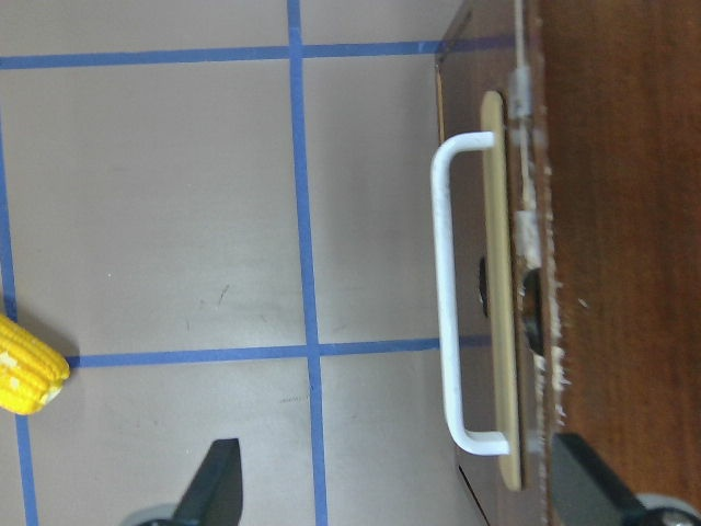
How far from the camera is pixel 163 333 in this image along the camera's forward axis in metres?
0.415

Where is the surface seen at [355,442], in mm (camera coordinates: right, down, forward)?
(2, 148, 426)

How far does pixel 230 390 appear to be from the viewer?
1.373 ft

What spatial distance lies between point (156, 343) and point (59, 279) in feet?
0.306

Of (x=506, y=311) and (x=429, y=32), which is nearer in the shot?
(x=506, y=311)

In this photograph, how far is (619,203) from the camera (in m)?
0.206

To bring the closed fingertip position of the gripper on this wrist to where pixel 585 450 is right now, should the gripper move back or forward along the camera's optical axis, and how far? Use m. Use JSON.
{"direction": "back", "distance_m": 0.029}

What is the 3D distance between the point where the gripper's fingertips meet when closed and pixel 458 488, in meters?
0.313

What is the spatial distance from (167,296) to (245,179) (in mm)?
115

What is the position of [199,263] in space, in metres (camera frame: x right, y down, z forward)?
(-0.125, -0.001, 0.412)

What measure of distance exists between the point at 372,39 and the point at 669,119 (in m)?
0.259

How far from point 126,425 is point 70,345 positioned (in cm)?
8.0

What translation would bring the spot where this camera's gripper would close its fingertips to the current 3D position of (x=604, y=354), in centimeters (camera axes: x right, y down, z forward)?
(9.1, -2.0, 5.0)

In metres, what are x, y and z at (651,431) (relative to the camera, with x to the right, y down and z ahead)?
(0.126, 0.070, 0.214)

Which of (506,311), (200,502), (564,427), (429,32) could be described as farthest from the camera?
(429,32)

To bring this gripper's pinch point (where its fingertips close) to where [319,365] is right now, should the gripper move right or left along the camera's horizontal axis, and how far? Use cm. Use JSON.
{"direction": "left", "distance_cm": 4.1}

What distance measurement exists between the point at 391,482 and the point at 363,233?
212 mm

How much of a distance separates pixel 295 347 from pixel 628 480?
26.2 centimetres

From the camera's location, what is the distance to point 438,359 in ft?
1.393

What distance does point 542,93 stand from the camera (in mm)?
205

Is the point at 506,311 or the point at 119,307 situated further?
the point at 119,307

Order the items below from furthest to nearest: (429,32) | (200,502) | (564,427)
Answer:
(429,32) > (564,427) > (200,502)

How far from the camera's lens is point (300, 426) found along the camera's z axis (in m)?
0.422

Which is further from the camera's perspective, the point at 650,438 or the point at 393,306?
the point at 393,306

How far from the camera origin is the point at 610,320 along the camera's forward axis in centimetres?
20.9

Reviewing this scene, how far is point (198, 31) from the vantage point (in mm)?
399

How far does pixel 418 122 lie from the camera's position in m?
0.410
